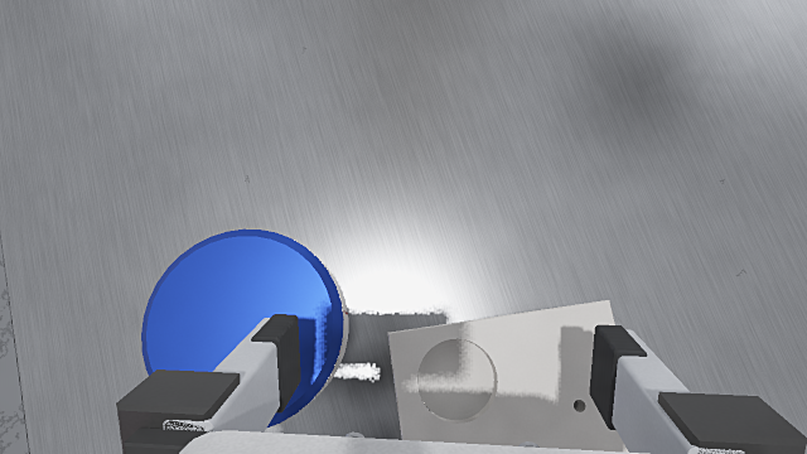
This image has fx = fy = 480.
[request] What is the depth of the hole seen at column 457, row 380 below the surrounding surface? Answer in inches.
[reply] 0.3
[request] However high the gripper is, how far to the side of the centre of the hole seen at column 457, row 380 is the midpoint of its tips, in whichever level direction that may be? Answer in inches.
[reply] 0.5
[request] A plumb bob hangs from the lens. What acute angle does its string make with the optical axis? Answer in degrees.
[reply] 13
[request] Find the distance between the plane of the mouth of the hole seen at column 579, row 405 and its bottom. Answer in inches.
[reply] 0.3
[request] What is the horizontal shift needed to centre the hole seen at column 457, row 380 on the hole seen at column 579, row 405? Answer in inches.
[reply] 1.8
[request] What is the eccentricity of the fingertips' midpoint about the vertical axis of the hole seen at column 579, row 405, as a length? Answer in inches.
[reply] 2.3
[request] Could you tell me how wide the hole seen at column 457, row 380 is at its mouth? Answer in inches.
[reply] 1.2
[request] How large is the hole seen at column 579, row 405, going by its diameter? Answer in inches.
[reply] 0.2
